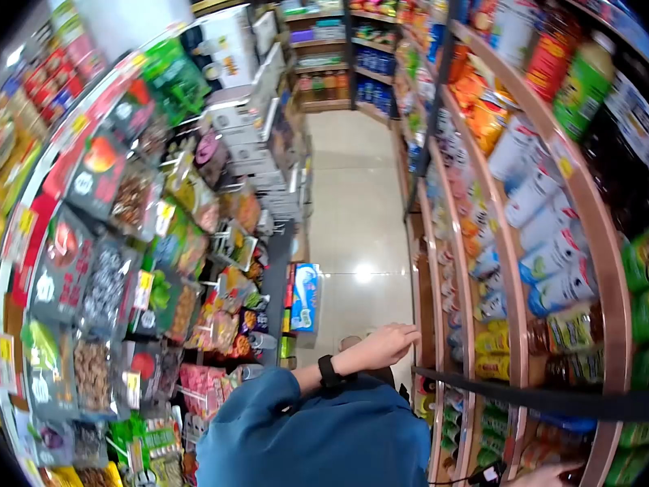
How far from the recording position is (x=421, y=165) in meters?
1.031

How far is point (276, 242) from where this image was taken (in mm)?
1305

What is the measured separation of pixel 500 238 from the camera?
427mm

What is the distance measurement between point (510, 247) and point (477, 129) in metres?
0.301

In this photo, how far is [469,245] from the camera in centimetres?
64.7

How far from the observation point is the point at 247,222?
98.9cm

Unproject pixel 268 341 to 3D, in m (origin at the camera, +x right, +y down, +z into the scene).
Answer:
(-0.255, 0.441, 1.054)

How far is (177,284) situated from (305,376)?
0.385 meters

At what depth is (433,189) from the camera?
95.8 cm

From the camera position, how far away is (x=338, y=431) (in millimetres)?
211

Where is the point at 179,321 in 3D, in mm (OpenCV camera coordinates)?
(-361, 189, 521)

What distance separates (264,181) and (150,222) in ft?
2.155

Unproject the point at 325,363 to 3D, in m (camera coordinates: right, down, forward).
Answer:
(0.000, 0.195, 0.374)

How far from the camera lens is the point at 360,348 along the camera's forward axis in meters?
0.373

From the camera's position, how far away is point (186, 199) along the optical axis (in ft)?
1.754
